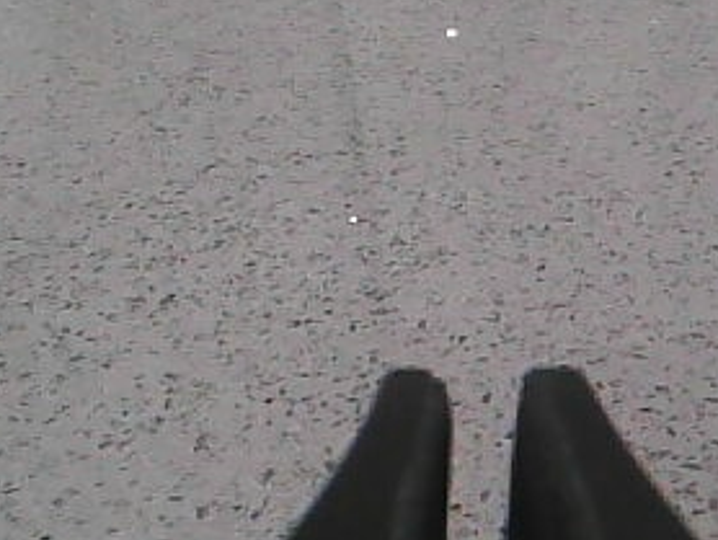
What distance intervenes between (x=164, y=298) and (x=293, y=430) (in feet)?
0.214

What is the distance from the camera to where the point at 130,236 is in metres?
0.346

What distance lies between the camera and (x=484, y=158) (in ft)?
1.185

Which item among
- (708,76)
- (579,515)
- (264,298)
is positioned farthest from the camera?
(708,76)

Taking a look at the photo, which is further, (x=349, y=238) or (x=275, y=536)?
(x=349, y=238)

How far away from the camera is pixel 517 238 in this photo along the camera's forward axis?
0.319 metres

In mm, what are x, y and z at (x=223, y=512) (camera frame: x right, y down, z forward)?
(-24, 44, 248)

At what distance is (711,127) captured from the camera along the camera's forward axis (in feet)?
1.189

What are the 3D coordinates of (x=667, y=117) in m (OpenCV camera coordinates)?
(0.092, -0.045, 0.371)

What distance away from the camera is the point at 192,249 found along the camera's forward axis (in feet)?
1.099

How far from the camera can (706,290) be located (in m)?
0.290

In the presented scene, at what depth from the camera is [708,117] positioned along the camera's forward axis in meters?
0.367

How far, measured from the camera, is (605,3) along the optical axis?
0.460 m

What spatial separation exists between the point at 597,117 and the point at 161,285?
5.51 inches

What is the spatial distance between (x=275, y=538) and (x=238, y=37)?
0.267 metres

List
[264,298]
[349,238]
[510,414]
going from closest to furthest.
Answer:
[510,414] < [264,298] < [349,238]

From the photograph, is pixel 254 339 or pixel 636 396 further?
pixel 254 339

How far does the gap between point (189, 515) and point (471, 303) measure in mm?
83

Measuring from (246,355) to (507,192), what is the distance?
9.1cm

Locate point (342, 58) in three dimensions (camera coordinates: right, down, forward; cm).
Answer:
(-0.6, -7.3, 43.9)

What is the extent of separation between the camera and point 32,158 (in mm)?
395

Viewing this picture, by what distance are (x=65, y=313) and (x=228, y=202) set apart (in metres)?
0.059

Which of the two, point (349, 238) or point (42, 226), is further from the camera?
point (42, 226)
